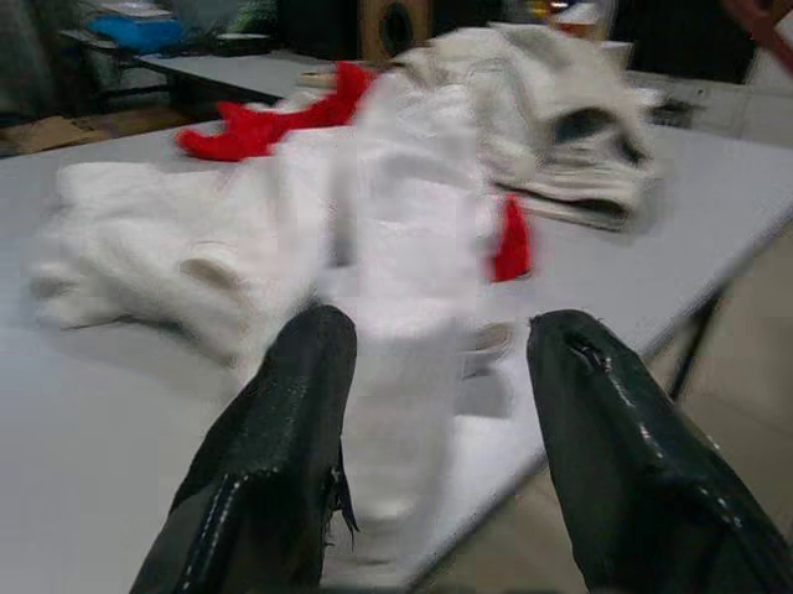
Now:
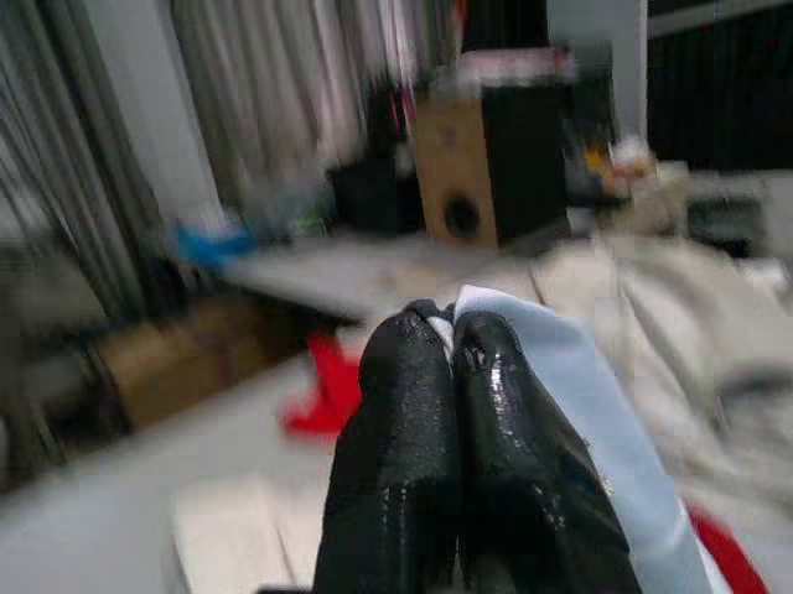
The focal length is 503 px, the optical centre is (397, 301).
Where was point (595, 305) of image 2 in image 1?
[474, 64]
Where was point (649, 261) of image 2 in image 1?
[533, 36]
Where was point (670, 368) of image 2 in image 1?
[523, 116]
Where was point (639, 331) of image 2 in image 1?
[507, 88]
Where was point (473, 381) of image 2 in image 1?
on the gripper
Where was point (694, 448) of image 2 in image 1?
[524, 174]
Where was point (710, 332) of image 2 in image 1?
[561, 83]
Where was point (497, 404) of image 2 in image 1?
on the gripper
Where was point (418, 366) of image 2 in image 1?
on the gripper
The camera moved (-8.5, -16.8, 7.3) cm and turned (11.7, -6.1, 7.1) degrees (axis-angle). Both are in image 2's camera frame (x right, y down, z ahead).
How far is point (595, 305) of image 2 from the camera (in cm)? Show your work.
In image 1: (474, 64)
Lens distortion: small
With the camera's turn undone = (474, 64) rotated by (-11.7, 6.1, -7.1) degrees = (500, 166)
Parallax in y = 166 - 305 = -139 px
Pixels from centre = 166 - 301 = -135 px
Depth = (focal length * move down - pixels from centre * move ahead) / parallax = (503 * (-16.8) - (-135) * 7.3) / (-139) = (-8450.4 - (-985.5)) / (-139) = -7464.9 / (-139) = 53.7 cm
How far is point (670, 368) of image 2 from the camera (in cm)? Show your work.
In image 1: (523, 116)
Lens distortion: small
With the camera's turn undone = (523, 116) rotated by (-11.7, 6.1, -7.1) degrees = (556, 205)
Parallax in y = 205 - 368 = -163 px
Pixels from centre = 205 - 301 = -96 px
Depth = (focal length * move down - pixels from centre * move ahead) / parallax = (503 * (-16.8) - (-96) * 7.3) / (-163) = (-8450.4 - (-700.8)) / (-163) = -7749.6 / (-163) = 47.5 cm
